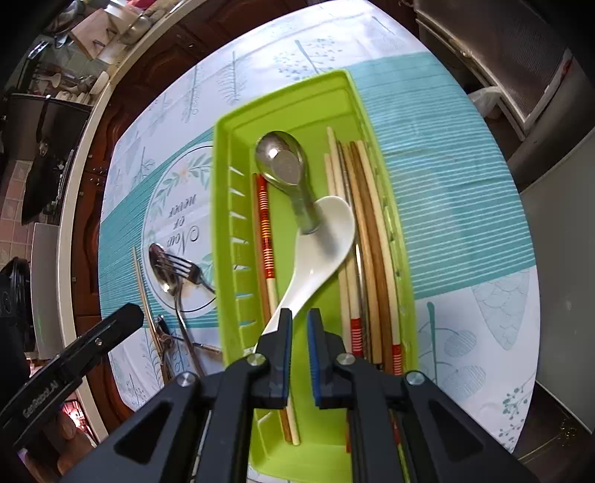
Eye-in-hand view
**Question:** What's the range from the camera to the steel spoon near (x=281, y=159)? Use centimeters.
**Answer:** 17.0 cm

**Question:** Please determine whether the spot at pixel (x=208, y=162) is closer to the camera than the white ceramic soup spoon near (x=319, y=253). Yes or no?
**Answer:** no

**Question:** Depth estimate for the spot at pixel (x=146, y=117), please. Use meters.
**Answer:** 0.338 m

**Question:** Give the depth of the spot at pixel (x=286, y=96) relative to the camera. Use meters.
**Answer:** 0.145 m

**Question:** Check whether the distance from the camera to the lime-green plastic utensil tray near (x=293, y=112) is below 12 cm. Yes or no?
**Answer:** no

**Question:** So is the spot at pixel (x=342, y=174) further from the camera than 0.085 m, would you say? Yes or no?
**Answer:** yes

